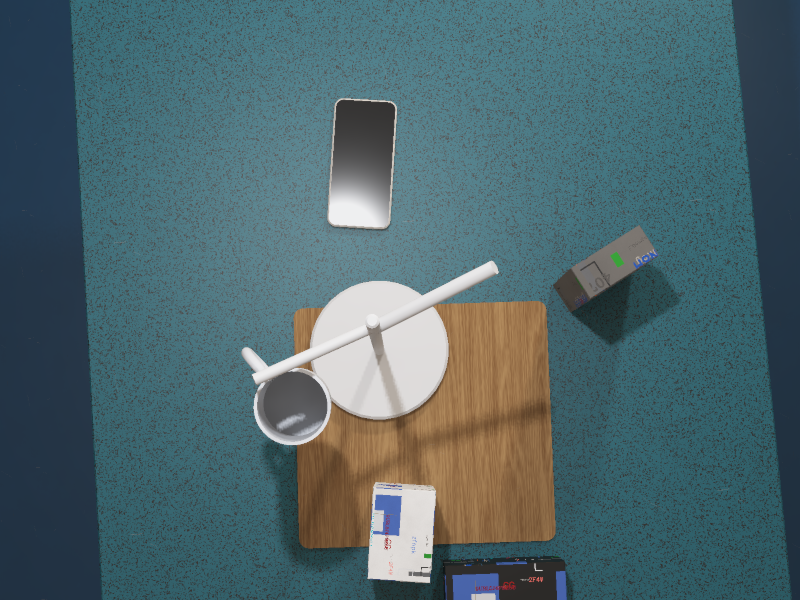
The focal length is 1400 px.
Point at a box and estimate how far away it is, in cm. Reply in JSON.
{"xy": [605, 268], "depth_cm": 146.1}
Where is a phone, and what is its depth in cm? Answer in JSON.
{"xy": [362, 164], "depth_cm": 163.6}
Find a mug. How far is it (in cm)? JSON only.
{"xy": [290, 403], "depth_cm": 137.9}
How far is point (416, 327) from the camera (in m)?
1.610
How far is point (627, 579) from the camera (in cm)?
160.0
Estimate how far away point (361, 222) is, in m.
1.630
